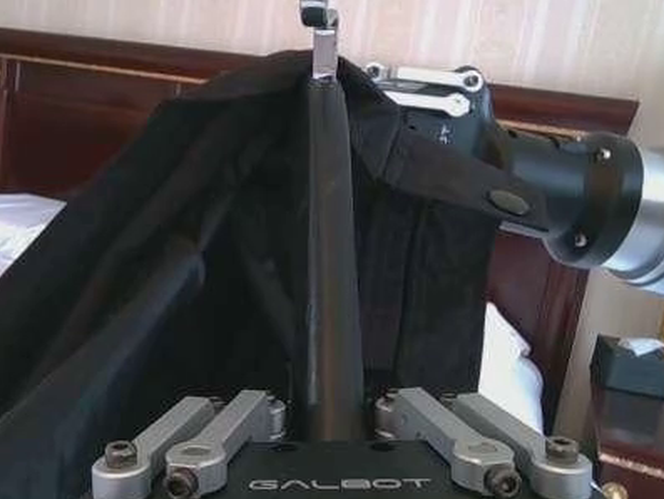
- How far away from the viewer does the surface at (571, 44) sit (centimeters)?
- Roughly 162.9 centimeters
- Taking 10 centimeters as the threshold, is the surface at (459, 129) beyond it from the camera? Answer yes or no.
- Yes
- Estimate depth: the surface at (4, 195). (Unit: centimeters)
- Roughly 199.7 centimeters
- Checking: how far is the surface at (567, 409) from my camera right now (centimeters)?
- Roughly 169.8 centimeters
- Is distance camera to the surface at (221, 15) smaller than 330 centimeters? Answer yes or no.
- Yes
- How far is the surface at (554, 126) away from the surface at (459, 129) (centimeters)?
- Roughly 137.7 centimeters
